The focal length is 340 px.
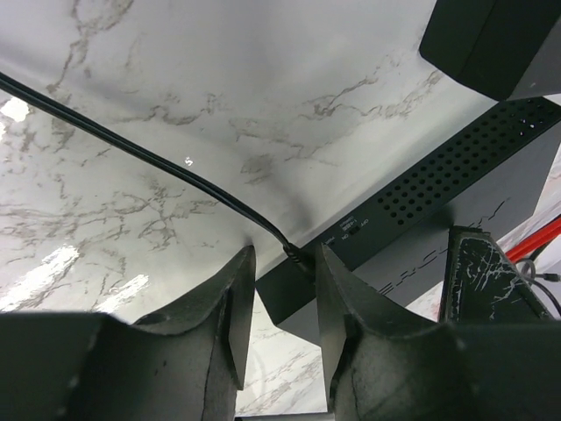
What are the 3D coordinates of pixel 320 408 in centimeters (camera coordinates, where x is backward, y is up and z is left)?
(-48.7, -28.0, -5.0)

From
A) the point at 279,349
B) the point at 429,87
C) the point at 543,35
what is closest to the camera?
the point at 543,35

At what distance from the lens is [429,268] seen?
0.197m

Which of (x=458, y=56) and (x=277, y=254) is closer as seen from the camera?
(x=458, y=56)

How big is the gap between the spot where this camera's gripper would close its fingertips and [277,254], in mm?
13

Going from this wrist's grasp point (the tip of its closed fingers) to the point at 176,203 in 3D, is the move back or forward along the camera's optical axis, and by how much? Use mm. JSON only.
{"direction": "back", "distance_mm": 35}

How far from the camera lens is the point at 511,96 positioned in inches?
3.66

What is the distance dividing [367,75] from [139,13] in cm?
7.1

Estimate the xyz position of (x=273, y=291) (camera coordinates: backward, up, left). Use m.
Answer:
(-0.162, -0.037, 0.005)

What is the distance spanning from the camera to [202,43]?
0.274ft

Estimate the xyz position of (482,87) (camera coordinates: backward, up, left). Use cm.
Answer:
(-9.8, 3.6, -5.7)

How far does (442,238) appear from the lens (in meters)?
0.174

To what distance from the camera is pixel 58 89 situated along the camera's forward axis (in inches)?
3.00

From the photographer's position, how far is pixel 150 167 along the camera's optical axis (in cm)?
10.0

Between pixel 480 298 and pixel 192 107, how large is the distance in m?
0.121

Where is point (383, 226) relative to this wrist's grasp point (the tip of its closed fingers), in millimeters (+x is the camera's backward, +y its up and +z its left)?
(-5, 12, -46)

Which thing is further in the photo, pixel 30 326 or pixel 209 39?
pixel 209 39

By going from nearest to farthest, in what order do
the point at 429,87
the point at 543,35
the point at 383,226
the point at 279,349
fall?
the point at 543,35 < the point at 429,87 < the point at 383,226 < the point at 279,349

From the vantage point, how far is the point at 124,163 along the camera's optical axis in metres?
0.095

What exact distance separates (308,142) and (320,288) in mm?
51

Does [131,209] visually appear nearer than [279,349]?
Yes

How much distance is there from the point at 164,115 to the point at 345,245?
9.8 cm

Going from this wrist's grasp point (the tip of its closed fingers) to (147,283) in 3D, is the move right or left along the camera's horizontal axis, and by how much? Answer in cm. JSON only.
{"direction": "left", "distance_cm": 5.2}

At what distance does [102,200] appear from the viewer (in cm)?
10.0

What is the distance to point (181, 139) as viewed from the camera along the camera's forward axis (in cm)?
9.8

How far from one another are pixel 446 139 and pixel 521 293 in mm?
74
